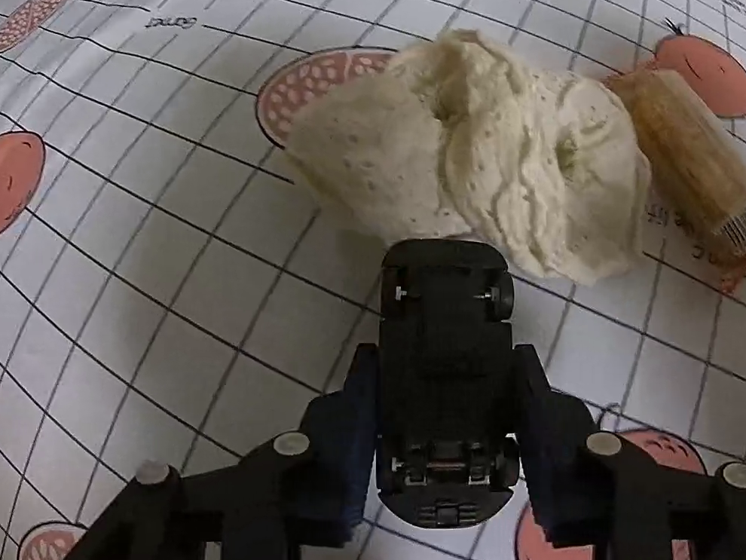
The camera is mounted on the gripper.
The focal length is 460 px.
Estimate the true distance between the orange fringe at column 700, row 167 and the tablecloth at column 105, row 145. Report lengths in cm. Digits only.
23.0
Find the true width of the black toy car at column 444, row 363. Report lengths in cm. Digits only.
3.1
